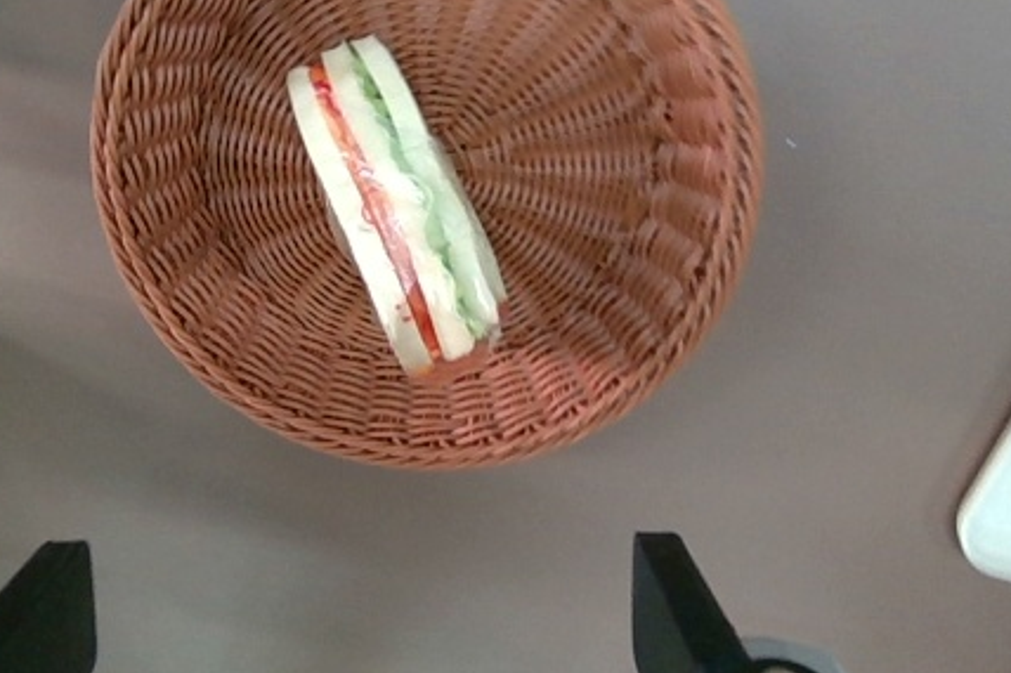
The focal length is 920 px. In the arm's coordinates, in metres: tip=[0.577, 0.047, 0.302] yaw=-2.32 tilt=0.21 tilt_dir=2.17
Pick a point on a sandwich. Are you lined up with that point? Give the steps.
Sandwich: pixel (398, 204)
Spot straight below the gripper: (417, 134)
Offset right in the image ~ -0.006 m
Offset up in the image ~ -0.022 m
Image right, in the arm's axes = (cos(yaw), sin(yaw)) = (cos(-2.32), sin(-2.32)) = (-0.681, -0.732)
Image up, in the arm's axes = (-sin(yaw), cos(yaw)) = (0.732, -0.681)
Move = offset right * image right + offset up * image up = -0.006 * (-0.681, -0.732) + (-0.022) * (0.732, -0.681) = (-0.012, 0.019) m
New position = tip + move = (0.577, 0.047) + (-0.012, 0.019) = (0.565, 0.066) m
Distance to move = sqrt((-0.012)**2 + 0.019**2) = 0.022 m
Lined up (within 0.02 m)? 0.022 >= 0.02, so no
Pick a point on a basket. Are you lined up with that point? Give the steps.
Basket: pixel (608, 12)
Spot straight below the gripper: (417, 134)
Offset right in the image ~ 0.085 m
Offset up in the image ~ 0.041 m
Image right, in the arm's axes = (cos(yaw), sin(yaw)) = (cos(-2.32), sin(-2.32)) = (-0.681, -0.732)
Image up, in the arm's axes = (-sin(yaw), cos(yaw)) = (0.732, -0.681)
Move = offset right * image right + offset up * image up = 0.085 * (-0.681, -0.732) + 0.041 * (0.732, -0.681) = (-0.028, -0.090) m
New position = tip + move = (0.577, 0.047) + (-0.028, -0.090) = (0.549, -0.043) m
Distance to move = sqrt((-0.028)**2 + (-0.090)**2) = 0.094 m
Lined up (within 0.02 m)? 0.094 >= 0.02, so no
